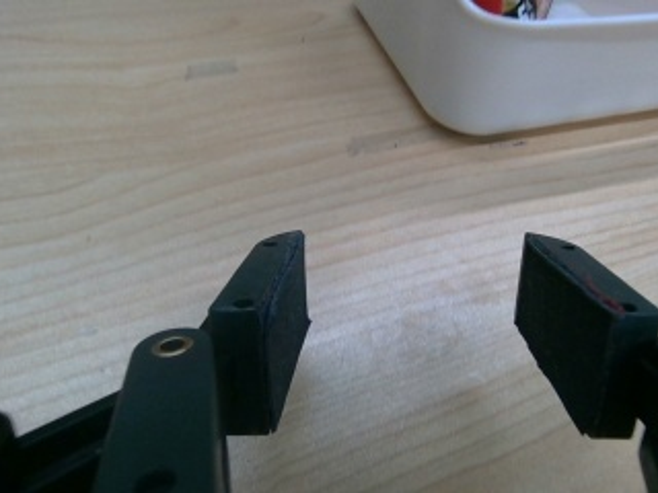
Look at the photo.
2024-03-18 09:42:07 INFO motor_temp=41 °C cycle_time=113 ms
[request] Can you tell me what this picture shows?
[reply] Two black gripper fingers are held open over a pale wooden surface, with part of a white container at the upper right.
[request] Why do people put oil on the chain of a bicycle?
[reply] Oil reduces friction and wear and helps keep the chain from rusting.
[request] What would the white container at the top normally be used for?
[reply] It is normally used for holding and organising small items.
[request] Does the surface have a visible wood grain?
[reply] Yes, it does.
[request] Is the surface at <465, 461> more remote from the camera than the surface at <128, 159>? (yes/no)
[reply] no
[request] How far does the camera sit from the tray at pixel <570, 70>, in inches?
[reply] About 5.6 in.
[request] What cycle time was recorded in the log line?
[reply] 113 ms
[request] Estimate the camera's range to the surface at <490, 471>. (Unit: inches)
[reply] The depth is 4.0 in.
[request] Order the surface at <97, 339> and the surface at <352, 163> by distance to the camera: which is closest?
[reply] The surface at <97, 339> is the nearer one.
